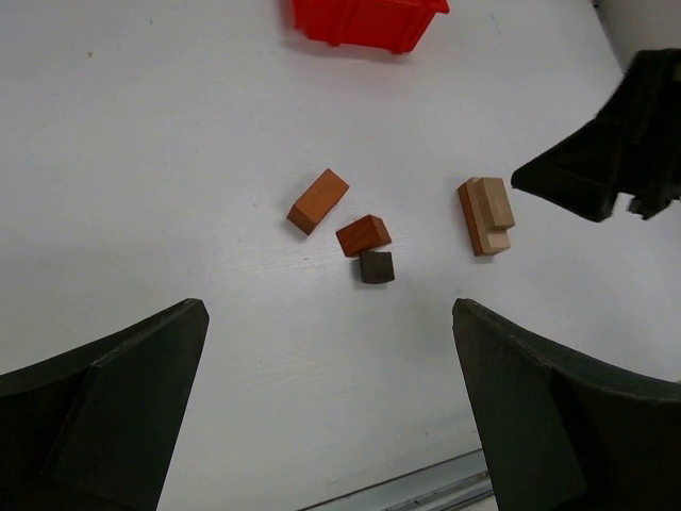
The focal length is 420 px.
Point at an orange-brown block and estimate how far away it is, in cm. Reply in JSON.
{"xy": [327, 191], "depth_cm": 41.0}
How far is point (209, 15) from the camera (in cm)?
46.4
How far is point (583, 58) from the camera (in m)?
0.694
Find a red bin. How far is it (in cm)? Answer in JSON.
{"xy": [394, 26], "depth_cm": 50.0}
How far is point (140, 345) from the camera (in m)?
0.105
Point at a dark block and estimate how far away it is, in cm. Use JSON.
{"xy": [375, 263], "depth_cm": 41.8}
